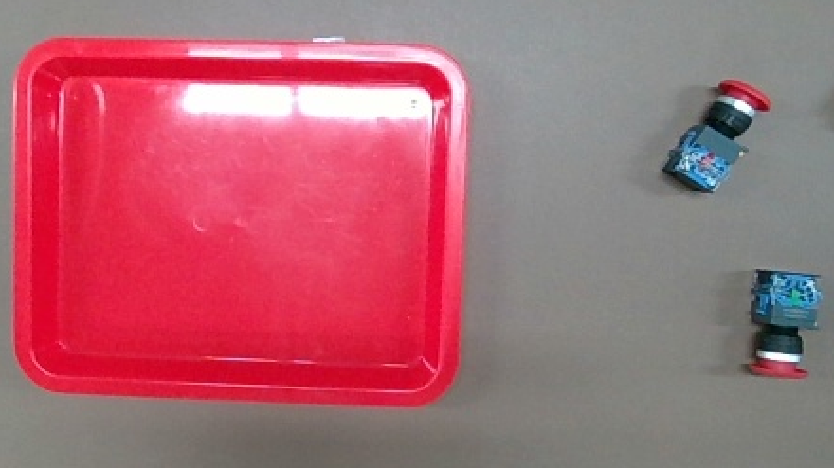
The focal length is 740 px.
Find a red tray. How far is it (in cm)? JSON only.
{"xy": [237, 55], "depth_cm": 52.7}
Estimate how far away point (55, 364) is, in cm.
55.7
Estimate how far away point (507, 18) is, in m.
0.546
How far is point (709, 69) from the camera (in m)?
0.544
